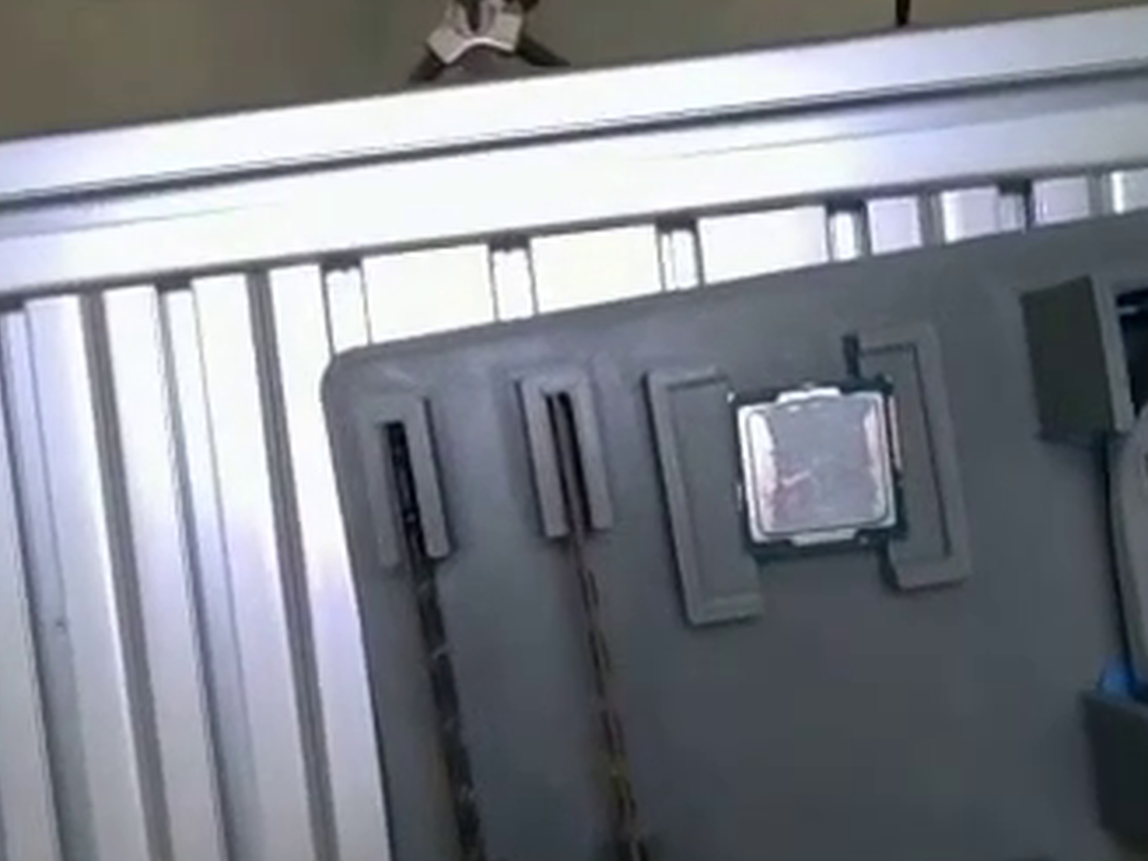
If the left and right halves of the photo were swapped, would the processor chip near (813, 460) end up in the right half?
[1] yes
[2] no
[2]
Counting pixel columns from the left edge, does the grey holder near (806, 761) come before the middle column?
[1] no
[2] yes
[1]
